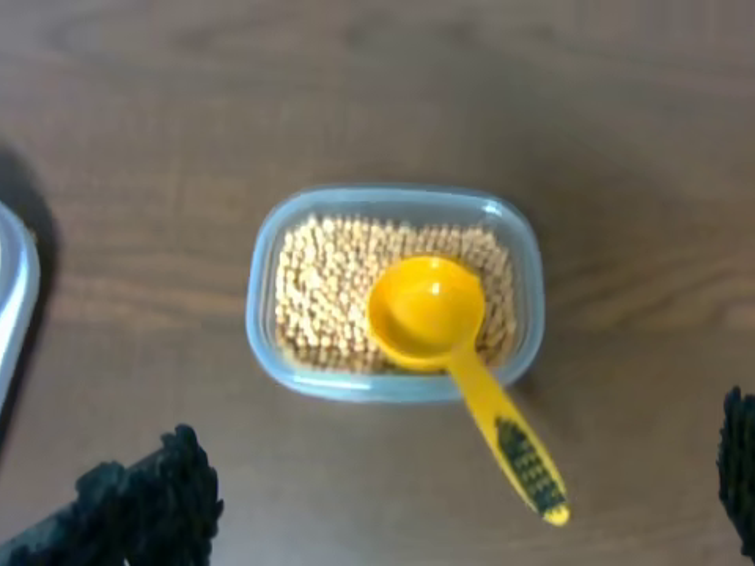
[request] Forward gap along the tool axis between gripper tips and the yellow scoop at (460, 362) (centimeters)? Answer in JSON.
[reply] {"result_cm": 15.1}
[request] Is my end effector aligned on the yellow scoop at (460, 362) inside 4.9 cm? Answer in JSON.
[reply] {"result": false}
